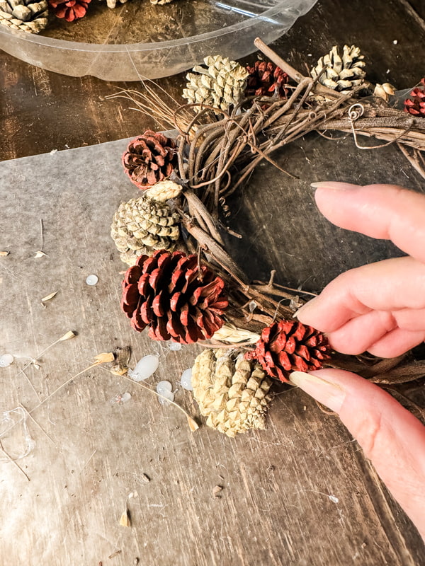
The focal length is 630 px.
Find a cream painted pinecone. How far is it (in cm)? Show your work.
Pixel: (230, 390)
Opposite edges: (205, 349), (254, 428)
Apparent size = sqrt((254 - 205)^2 + (428 - 349)^2) = 93 px
Real size ≈ 3.0 cm
Distance = focal length * real size / apparent size = 630 * 3.0 / 93 = 20.3 cm
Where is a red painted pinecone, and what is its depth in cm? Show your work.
Pixel: (173, 298)
Opposite edges: (124, 279), (223, 320)
Apparent size = sqrt((223 - 124)^2 + (320 - 279)^2) = 107 px
Real size ≈ 3.3 cm
Distance = focal length * real size / apparent size = 630 * 3.3 / 107 = 19.4 cm
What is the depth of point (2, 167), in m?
0.25
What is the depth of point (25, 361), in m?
0.22
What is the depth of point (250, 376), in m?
0.20
